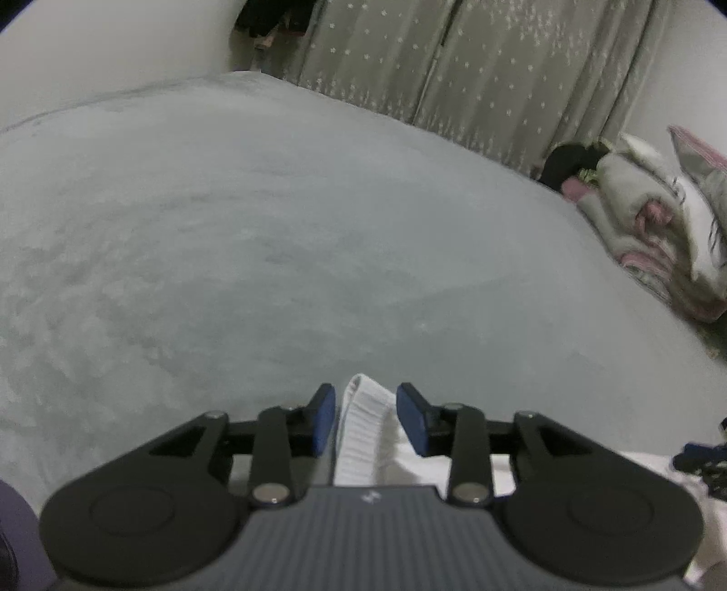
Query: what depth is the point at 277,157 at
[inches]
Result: Roughly 16.6 in.
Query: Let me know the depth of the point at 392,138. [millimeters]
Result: Roughly 765 mm.
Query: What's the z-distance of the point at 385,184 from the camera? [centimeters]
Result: Roughly 46.5 cm.
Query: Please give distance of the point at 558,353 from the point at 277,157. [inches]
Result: Roughly 16.7 in.
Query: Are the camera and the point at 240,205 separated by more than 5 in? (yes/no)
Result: Yes.
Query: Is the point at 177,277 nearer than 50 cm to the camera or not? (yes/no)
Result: Yes.
